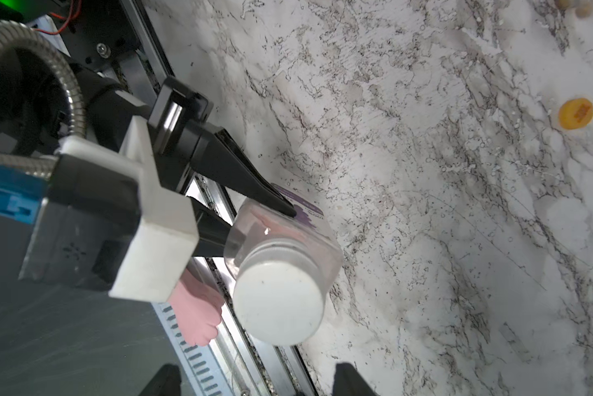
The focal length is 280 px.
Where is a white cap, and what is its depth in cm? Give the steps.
Pixel: (277, 295)
Opposite edges: (266, 342), (294, 248)
Size in the image = sqrt((294 - 266)^2 + (342 - 248)^2) = 98 px
Real size: about 4.4 cm
Depth = focal length * real size / size in the image = 280 * 4.4 / 98 = 12.6 cm
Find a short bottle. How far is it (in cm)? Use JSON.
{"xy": [283, 254], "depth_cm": 12.2}
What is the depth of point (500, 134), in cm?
30.4
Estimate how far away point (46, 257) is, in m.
0.078
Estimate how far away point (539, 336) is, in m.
0.334
